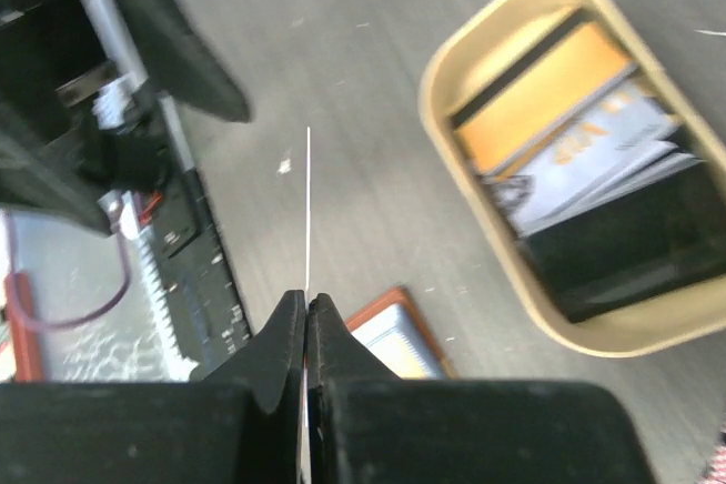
<question>Tell me the distance from the camera to the tan oval plastic tray near (x=702, y=309). Report lengths in millimeters.</question>
<answer>approx. 221 millimetres</answer>
<question>Tell me the actual length of the tan oval plastic tray near (x=702, y=309). Report lengths in millimeters.</question>
<answer>approx. 192 millimetres</answer>
